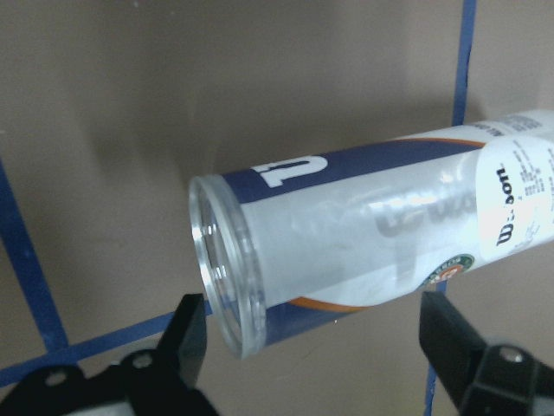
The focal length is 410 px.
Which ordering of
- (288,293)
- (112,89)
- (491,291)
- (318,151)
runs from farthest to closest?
(491,291) → (318,151) → (112,89) → (288,293)

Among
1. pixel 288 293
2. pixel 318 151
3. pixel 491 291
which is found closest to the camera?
pixel 288 293

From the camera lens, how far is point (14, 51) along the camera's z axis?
0.15m

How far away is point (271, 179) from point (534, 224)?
130mm

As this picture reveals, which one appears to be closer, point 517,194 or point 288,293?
point 288,293

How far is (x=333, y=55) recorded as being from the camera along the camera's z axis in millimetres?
199

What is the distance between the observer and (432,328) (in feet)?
0.44

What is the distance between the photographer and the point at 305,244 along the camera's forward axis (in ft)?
0.47

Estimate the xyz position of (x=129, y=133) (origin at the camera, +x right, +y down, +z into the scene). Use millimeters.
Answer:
(-66, -31, 172)

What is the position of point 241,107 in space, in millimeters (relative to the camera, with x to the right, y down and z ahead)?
(-20, -46, 189)

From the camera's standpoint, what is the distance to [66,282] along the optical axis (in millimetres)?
183

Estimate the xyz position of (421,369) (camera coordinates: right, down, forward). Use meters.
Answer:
(0.110, 0.131, 0.325)

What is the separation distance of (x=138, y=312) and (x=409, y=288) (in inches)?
5.17

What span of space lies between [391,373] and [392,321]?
52 millimetres

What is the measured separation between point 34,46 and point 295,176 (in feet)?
0.35

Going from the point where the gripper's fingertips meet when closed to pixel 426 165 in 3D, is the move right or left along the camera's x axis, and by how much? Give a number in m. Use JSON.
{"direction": "right", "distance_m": 0.049}

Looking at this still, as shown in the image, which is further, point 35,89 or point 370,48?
point 370,48

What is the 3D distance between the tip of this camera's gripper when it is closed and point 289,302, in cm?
1.9

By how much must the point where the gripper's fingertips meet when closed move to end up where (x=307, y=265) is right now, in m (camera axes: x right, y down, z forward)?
(-0.003, -0.018, -0.015)

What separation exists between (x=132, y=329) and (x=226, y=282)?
78mm

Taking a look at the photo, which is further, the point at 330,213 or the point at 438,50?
the point at 438,50

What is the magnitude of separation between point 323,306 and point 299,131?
0.09 metres

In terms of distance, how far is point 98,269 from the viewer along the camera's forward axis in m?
0.19

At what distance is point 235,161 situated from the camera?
19.7 cm

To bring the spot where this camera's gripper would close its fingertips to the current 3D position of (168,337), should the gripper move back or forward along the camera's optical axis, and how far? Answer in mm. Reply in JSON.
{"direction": "back", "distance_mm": 44}

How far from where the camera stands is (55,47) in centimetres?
15.1

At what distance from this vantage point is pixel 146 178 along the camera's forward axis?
0.596ft
